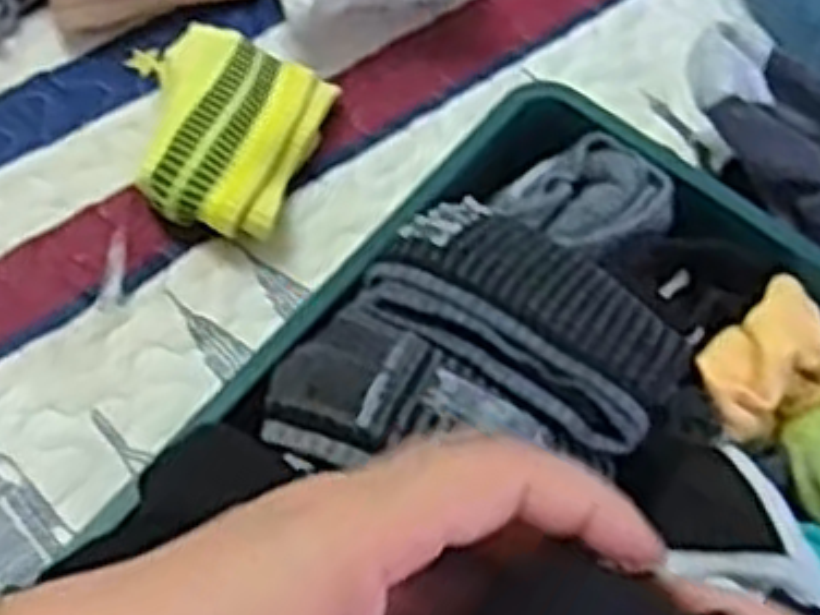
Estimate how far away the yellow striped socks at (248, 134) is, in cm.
58.1
